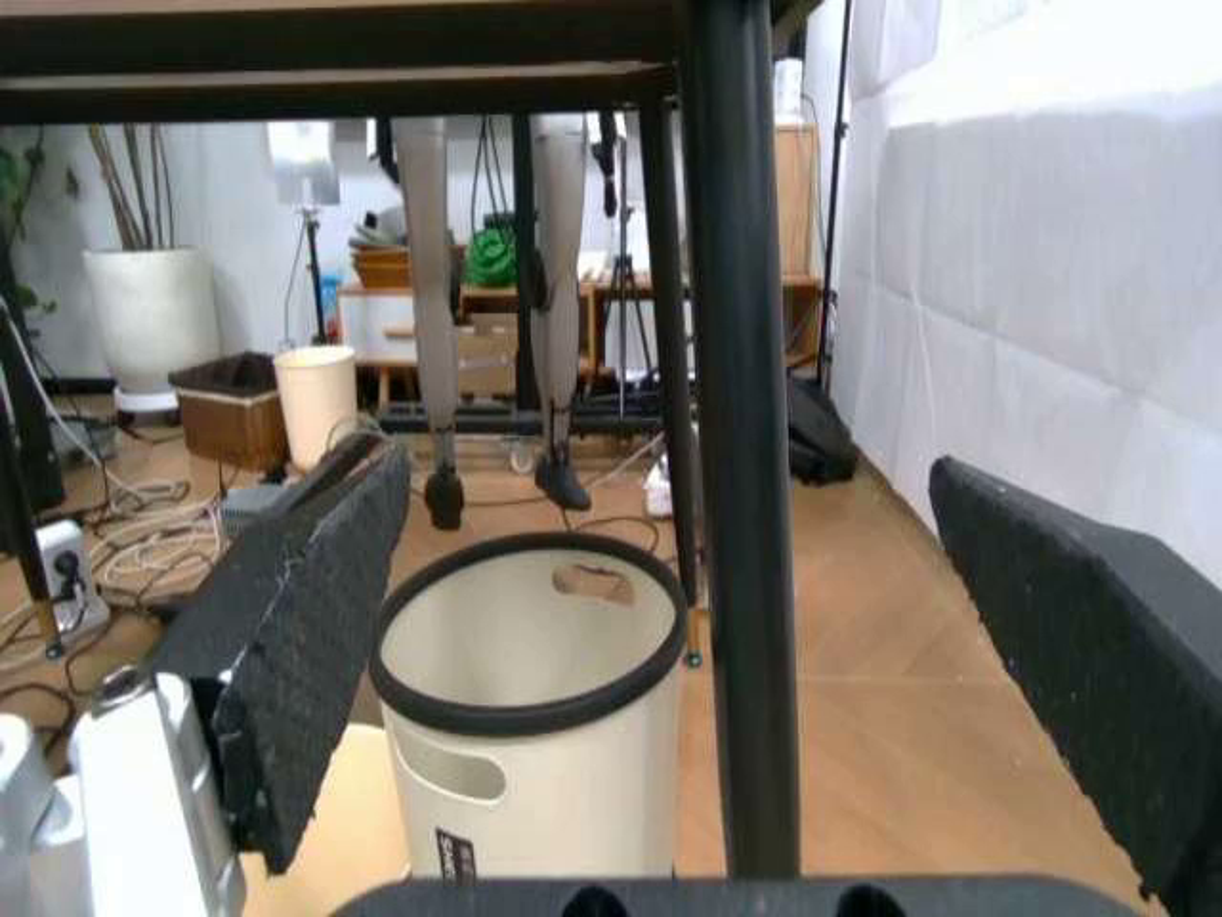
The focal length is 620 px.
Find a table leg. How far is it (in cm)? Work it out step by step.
Pixel: (757, 400)
Edge pixels: (702, 440), (786, 437)
Span in the image = √((786 − 702)² + (440 − 437)²) = 84 px
Real span ≈ 4.4 cm
Depth = focal length × real span / span in the image = 620 × 4.4 / 84 = 32.5 cm
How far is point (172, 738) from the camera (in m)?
0.065
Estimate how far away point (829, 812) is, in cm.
85.8
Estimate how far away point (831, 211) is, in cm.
207.1
